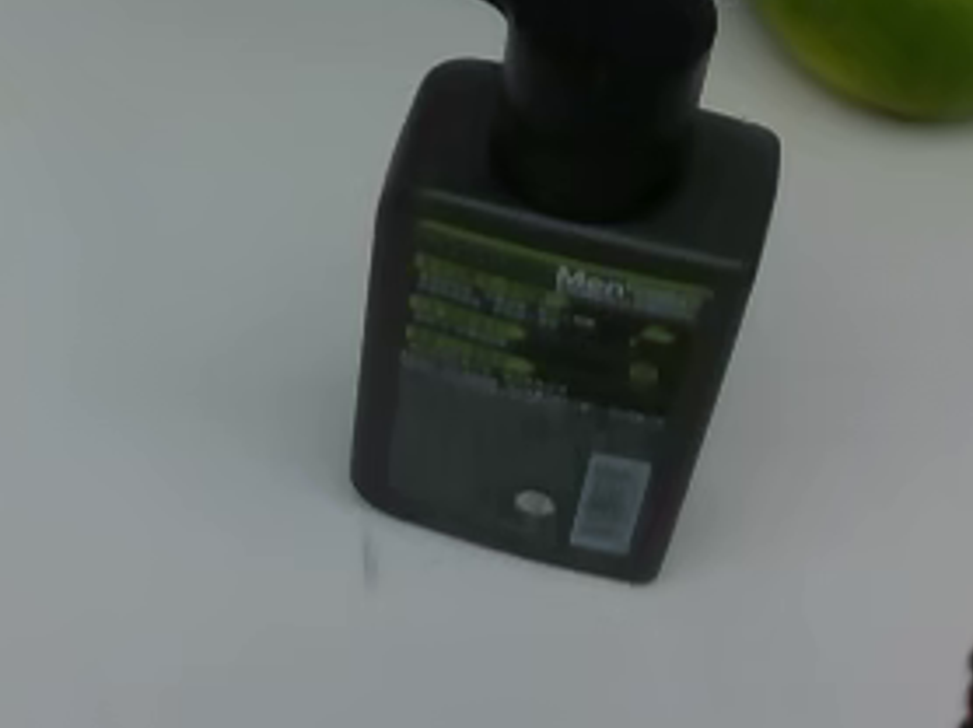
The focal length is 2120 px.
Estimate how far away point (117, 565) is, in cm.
41.5
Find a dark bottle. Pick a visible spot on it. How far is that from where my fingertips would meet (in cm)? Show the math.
Where the fingertips would meet: at (260, 708), depth ~ 12.4 cm
Dark bottle: at (575, 222), depth ~ 34.6 cm
Forward = object depth - fingertip depth = 34.6 - 12.4 = 22.2 cm
Right of the fingertips ~ 5.8 cm
Down from the fingertips ~ -2.5 cm
Distance = sqrt(forward**2 + right**2 + down**2) = sqrt(22.2**2 + 5.8**2 + (-2.5)**2) = 23.1 cm
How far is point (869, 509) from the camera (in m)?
0.425
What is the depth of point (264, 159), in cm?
48.3
